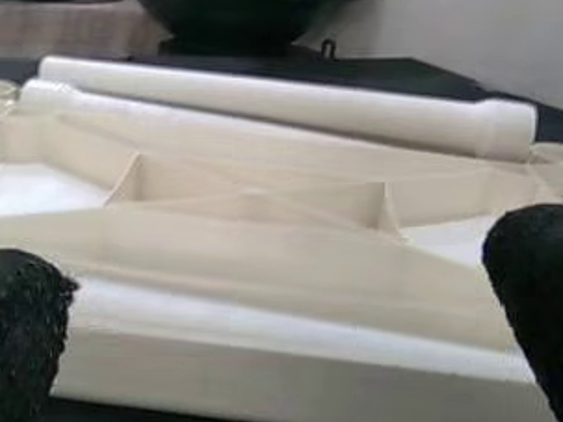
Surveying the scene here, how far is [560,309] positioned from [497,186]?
481mm

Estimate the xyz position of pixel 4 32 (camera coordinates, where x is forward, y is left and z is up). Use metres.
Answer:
(1.210, 0.455, 0.293)

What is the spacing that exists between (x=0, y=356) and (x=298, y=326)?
23.9cm

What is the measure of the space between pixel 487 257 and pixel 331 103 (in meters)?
0.492

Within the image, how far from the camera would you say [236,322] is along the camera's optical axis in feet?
1.008

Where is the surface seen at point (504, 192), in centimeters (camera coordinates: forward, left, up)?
(55.3, -16.0, 1.4)

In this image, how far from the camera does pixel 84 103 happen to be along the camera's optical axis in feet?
1.850

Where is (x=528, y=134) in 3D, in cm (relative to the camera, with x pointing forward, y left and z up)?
(57.3, -18.3, 5.7)

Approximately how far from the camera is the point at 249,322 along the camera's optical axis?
0.309 meters

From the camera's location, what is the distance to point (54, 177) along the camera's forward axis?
51.6cm

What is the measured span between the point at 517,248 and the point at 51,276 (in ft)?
0.200

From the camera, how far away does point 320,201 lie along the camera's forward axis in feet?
1.549

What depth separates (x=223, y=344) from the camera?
0.292 m

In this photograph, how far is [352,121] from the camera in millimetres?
593

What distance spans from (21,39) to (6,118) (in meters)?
0.741

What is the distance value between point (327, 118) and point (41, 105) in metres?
0.220

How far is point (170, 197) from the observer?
1.634 ft

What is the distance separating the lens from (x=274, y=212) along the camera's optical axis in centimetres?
44.7
